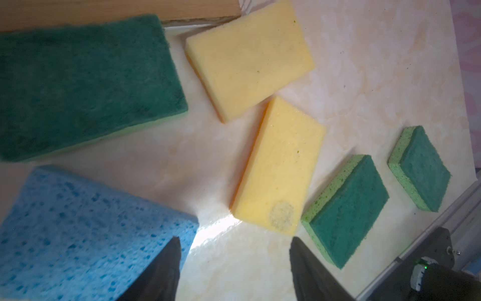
Which way must you shift to be aligned with the green sponge near (83, 83): left or right?
left
Aligning with the yellow sponge near (278, 166). Lateral correction? Vertical correction in centimetres? Roughly is fine.
4 to the right / 0 up
Could you estimate how far the blue sponge near (78, 229) is from the fingertips of the gripper in centimetres? Roughly is fine. Just the number.
11
For the hand to aim right at the green sponge near (83, 83), up or down according to its camera?
up
